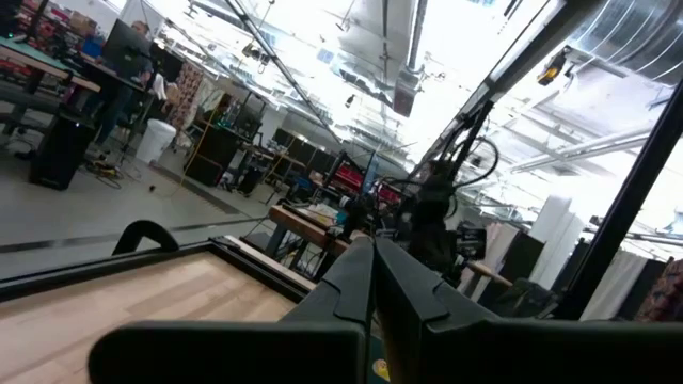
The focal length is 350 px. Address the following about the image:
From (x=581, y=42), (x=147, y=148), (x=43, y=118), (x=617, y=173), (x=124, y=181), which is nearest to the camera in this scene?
(x=581, y=42)

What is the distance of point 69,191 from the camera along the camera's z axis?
2929mm

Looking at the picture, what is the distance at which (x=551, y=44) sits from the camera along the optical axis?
2.134 meters

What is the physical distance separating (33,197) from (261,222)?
2.814 meters

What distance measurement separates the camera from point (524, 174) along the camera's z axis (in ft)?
17.743

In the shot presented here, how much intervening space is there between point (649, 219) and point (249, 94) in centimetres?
550.2

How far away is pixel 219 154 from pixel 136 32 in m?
2.064

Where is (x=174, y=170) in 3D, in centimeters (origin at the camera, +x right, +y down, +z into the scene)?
(-265.2, -39.0, 539.3)

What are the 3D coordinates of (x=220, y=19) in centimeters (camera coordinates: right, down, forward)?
(-192.4, -273.7, 535.1)

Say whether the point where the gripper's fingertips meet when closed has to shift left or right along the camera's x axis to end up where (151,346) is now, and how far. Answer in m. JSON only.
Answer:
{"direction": "left", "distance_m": 0.030}

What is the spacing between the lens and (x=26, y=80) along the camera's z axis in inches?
122.49

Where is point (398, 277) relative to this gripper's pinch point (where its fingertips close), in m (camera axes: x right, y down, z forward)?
(0.002, -0.001, -0.032)

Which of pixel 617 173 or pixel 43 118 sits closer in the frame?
pixel 43 118

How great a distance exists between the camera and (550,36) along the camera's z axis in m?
2.068

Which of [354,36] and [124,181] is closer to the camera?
[124,181]

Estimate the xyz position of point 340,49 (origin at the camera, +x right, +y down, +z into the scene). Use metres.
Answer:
(-0.043, -2.268, 5.373)

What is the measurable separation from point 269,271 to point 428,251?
428mm

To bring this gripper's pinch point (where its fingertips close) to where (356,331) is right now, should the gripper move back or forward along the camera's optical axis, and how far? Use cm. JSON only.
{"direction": "back", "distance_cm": 7.2}

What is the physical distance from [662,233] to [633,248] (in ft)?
0.970

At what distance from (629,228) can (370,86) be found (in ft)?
16.978

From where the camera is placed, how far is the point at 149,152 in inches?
197.64

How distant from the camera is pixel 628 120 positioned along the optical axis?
12.445ft

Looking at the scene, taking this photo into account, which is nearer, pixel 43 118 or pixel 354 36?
pixel 43 118

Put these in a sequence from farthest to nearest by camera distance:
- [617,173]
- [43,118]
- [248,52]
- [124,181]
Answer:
[248,52], [617,173], [124,181], [43,118]

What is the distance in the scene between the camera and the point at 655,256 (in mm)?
3129

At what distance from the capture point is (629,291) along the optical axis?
2.947m

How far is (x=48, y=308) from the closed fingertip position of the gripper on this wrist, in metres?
0.454
